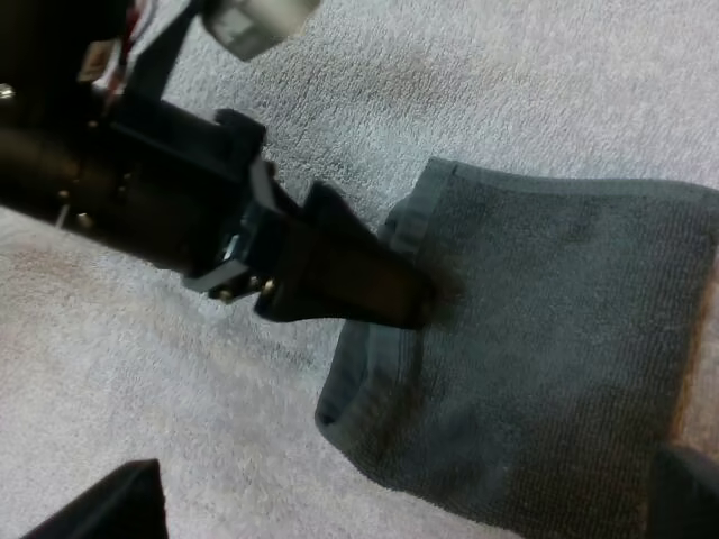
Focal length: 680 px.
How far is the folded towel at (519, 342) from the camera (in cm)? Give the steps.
True span ≈ 15.8 cm
Opposite edges: (466, 516), (569, 180)
Span in pixels = √((569 - 466)² + (516 - 180)²) = 351 px
Depth = focal length · true span / span in pixels = 680 · 15.8 / 351 = 30.6 cm
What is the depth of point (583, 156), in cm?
32.2
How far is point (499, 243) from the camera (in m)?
0.32
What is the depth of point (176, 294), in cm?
39.1
